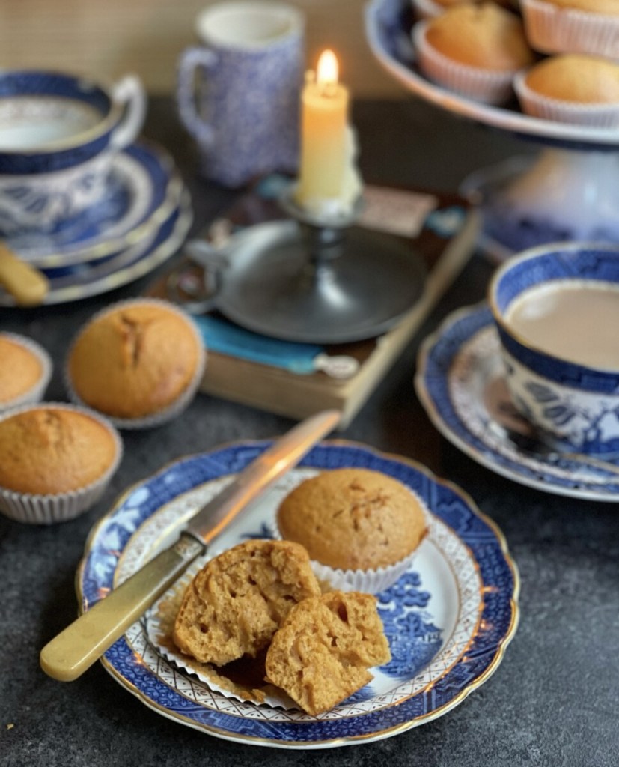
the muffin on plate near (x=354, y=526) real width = 63 millimetres
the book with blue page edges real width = 123 millimetres
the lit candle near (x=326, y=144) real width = 27 millimetres
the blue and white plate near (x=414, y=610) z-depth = 639 millimetres
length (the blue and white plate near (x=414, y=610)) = 187 millimetres
